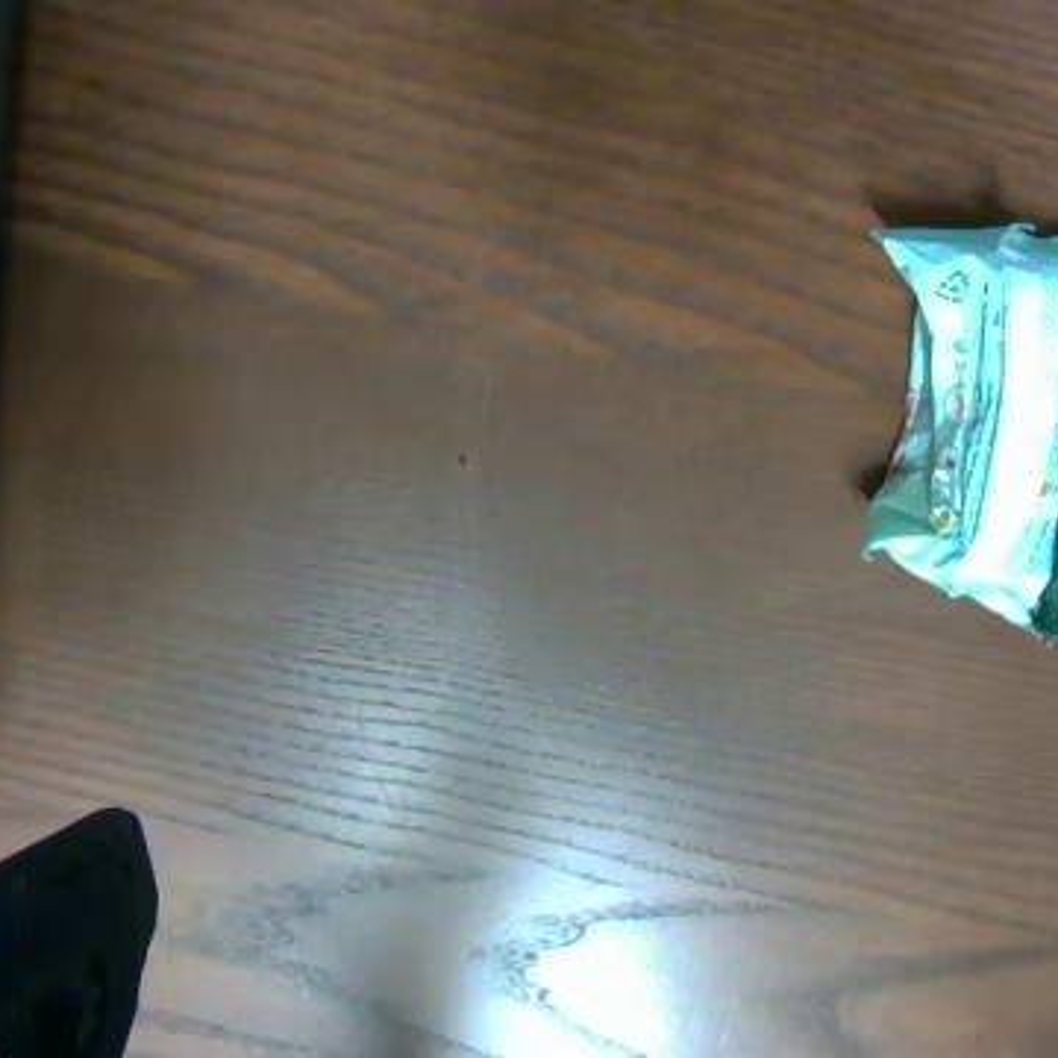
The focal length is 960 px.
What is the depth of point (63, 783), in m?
0.322
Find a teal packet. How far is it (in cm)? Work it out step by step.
Pixel: (1015, 292)
Edge pixels: (986, 605), (1007, 226)
Size in pixels = √((1007 − 986)² + (605 − 226)²) = 380 px
Physical size ≈ 11.7 cm
Depth = focal length × physical size / size in pixels = 960 × 11.7 / 380 = 29.6 cm
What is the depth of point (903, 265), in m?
0.285
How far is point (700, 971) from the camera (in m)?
0.344
